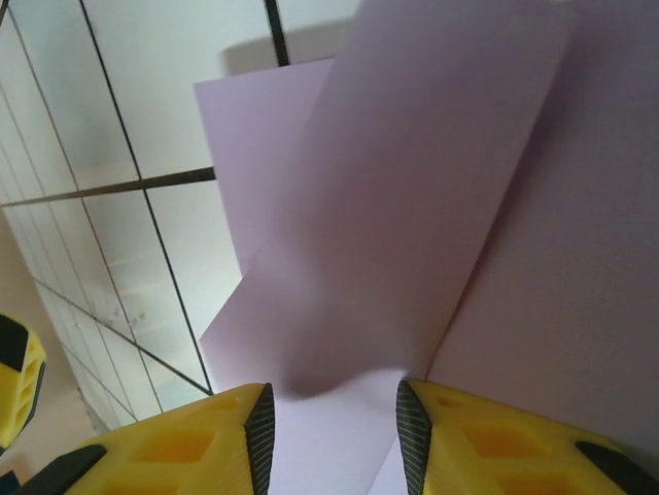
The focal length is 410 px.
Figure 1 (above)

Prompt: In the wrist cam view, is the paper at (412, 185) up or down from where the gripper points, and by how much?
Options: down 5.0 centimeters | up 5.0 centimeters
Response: up 5.0 centimeters

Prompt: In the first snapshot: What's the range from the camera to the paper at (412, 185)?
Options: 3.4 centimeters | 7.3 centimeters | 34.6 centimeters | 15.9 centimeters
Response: 7.3 centimeters

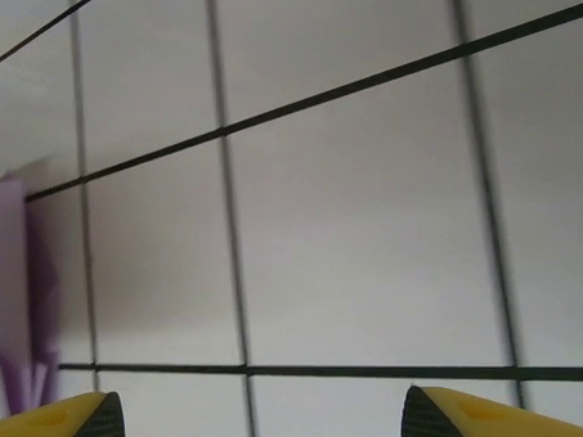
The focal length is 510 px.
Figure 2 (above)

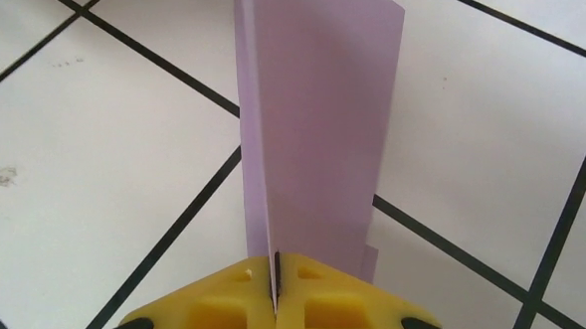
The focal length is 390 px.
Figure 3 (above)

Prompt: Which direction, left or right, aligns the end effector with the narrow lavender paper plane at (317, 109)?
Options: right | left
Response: right

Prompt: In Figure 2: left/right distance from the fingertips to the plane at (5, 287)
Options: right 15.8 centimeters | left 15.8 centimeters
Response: left 15.8 centimeters

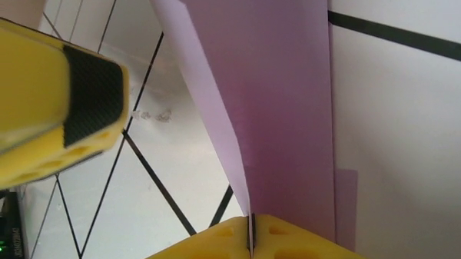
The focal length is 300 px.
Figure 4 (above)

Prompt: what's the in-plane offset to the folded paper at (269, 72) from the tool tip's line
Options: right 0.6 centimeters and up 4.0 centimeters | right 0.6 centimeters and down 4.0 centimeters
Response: right 0.6 centimeters and up 4.0 centimeters

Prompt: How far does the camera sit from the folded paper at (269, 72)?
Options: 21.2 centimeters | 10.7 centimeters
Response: 10.7 centimeters

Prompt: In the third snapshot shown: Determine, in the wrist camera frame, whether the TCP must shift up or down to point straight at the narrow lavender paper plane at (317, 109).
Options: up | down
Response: up

